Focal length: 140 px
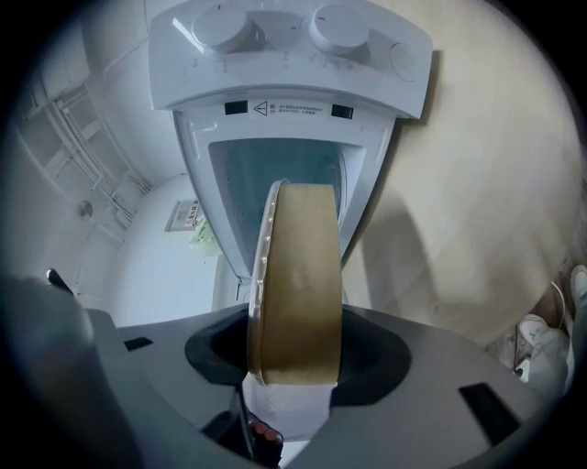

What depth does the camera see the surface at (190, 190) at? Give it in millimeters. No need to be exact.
From where the picture was taken, the surface at (190, 190) is about 1492 millimeters away.
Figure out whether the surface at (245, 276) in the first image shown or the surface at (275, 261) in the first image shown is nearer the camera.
Out of the surface at (275, 261) in the first image shown and the surface at (245, 276) in the first image shown, closest to the camera is the surface at (275, 261) in the first image shown.
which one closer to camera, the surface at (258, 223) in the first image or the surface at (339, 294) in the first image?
In the comparison between the surface at (258, 223) in the first image and the surface at (339, 294) in the first image, the closer to the camera is the surface at (339, 294) in the first image.
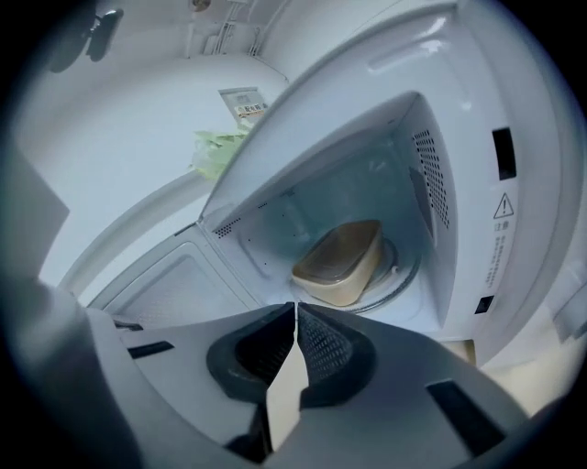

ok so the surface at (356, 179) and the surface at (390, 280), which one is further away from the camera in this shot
Given the surface at (356, 179) and the surface at (390, 280), the farther one from the lens is the surface at (356, 179).
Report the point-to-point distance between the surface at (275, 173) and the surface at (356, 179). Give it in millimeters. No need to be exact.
The distance separating the surface at (275, 173) and the surface at (356, 179) is roughly 256 millimeters.
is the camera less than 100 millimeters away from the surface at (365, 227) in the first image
No
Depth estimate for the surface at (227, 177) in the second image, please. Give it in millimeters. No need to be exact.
The distance between the lens and the surface at (227, 177) in the second image is 120 millimeters.
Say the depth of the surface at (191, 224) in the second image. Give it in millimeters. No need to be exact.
The camera is separated from the surface at (191, 224) in the second image by 204 millimeters.
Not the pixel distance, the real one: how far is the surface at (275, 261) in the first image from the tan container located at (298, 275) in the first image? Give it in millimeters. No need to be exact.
The vector from the surface at (275, 261) in the first image to the tan container located at (298, 275) in the first image has a length of 17 millimeters.
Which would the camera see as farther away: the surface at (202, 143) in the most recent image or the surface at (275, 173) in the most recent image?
Of the surface at (202, 143) in the most recent image and the surface at (275, 173) in the most recent image, the one sitting further away is the surface at (202, 143) in the most recent image.
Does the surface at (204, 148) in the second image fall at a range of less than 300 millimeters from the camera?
Yes
